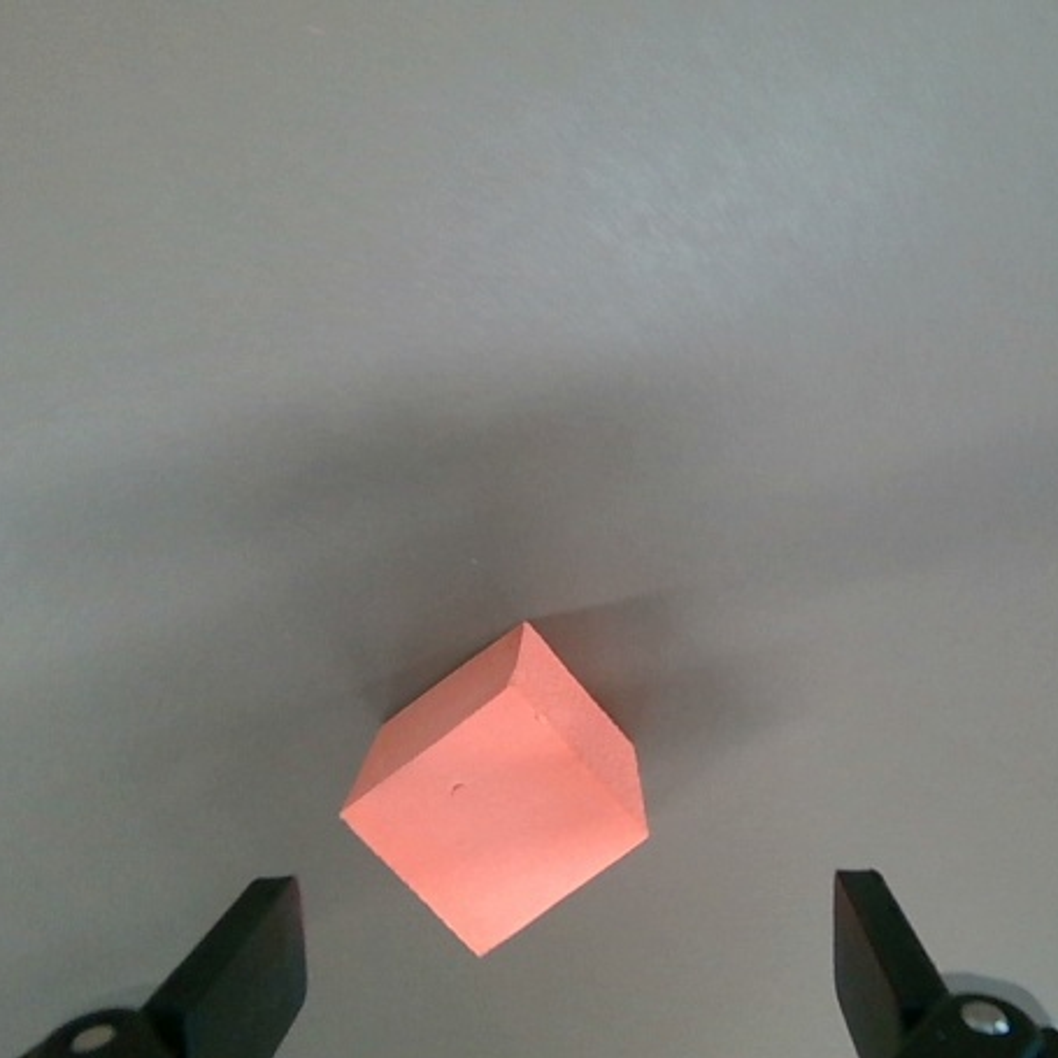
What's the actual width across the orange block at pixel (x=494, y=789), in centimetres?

8.0 centimetres

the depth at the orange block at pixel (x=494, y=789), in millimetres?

249 millimetres

